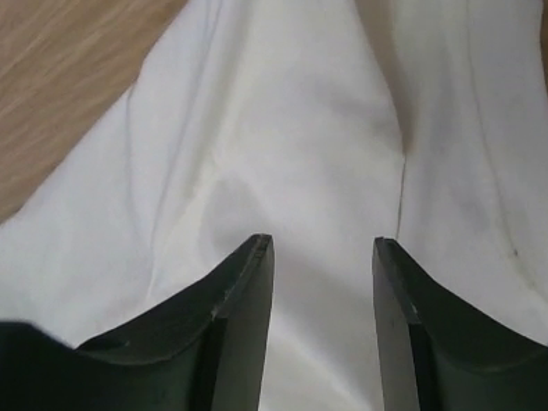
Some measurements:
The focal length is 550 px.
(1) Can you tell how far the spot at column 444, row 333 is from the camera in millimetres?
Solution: 80
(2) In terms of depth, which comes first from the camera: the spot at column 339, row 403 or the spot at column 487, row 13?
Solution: spot at column 487, row 13
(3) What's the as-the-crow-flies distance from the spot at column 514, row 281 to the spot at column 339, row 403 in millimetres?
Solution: 115
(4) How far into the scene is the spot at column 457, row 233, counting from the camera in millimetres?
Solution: 182
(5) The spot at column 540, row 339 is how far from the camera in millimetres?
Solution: 175
